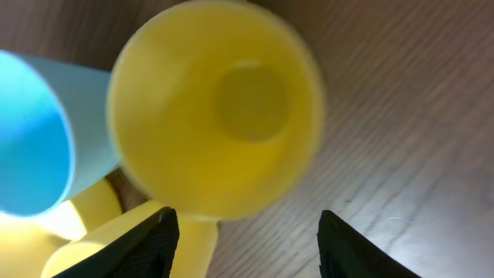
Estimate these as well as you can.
Q: Which way should the wrist shift in the image, left or right, to go from hovering above the blue cup near 57,154 to hovering above the yellow cup near 197,239?
A: right
Q: Which side of centre would the blue cup near 57,154 appear on in a copy of this photo wrongly mirrored left-to-right once, right or left?
A: right
